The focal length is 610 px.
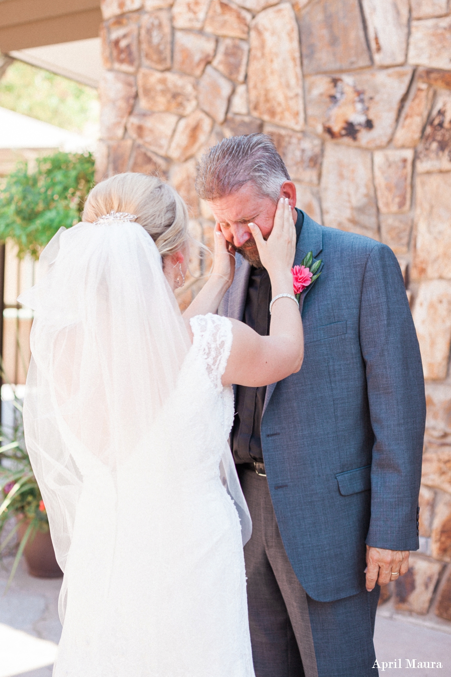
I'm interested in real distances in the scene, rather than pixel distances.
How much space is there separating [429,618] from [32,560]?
2400mm

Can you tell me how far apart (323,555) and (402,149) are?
226 cm

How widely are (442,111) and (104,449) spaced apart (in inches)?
99.5

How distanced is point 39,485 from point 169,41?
3104 mm

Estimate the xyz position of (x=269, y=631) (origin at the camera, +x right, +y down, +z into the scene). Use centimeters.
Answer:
(14, 96, 199)

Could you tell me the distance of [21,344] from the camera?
7.70m

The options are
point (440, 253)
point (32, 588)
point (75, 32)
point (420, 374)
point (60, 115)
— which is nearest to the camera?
point (420, 374)

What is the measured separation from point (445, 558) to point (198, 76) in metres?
3.12

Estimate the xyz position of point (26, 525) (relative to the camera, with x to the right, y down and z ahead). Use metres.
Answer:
(-1.27, 1.19, 3.87)

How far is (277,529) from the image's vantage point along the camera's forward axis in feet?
6.17

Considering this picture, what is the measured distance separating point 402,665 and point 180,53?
3.62m

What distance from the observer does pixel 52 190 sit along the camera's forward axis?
421 centimetres

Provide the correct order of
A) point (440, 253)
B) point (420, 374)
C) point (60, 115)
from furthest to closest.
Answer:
point (60, 115) > point (440, 253) > point (420, 374)

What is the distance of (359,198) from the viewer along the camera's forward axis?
3311 millimetres

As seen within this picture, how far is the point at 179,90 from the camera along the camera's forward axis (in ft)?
12.5

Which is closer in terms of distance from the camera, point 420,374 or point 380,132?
point 420,374

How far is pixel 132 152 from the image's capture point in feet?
13.1

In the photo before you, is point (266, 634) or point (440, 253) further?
point (440, 253)

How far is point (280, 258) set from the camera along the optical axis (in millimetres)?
1739

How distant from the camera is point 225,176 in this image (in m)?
1.90

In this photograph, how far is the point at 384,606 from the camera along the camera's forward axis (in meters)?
3.32

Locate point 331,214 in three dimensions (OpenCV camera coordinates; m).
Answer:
(0.59, -0.69, 3.38)

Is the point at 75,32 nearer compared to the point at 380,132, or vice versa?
the point at 380,132
